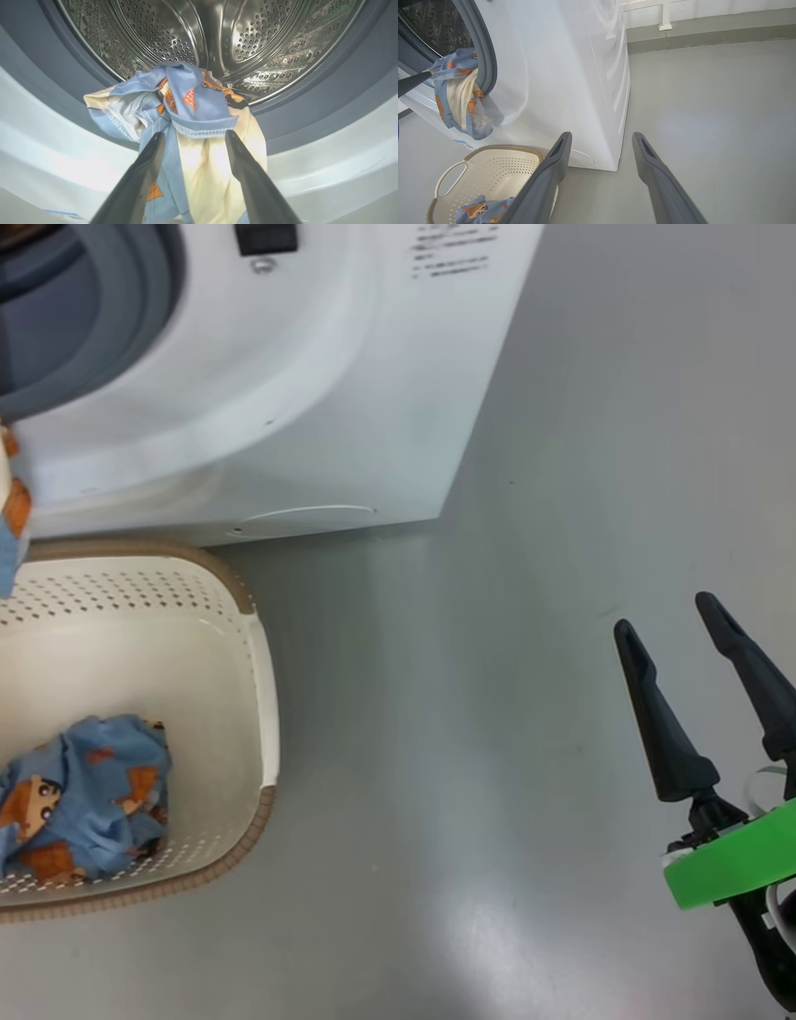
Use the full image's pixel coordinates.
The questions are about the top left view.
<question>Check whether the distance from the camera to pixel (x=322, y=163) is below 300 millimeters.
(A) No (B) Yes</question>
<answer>B</answer>
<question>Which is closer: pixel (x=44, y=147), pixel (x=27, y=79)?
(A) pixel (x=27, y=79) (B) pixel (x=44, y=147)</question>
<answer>A</answer>
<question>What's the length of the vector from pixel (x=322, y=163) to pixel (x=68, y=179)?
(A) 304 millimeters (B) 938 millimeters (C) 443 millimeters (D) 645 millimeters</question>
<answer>A</answer>
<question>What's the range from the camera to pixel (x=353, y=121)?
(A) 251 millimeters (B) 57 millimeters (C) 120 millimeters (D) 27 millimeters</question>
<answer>C</answer>
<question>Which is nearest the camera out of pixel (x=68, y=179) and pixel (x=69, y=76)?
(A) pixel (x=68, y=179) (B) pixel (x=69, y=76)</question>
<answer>B</answer>
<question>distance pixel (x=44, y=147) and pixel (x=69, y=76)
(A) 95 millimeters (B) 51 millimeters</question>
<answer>A</answer>
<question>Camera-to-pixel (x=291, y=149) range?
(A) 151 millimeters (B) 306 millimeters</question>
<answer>A</answer>
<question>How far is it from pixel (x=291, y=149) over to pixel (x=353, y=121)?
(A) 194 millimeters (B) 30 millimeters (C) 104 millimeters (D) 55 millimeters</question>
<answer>D</answer>
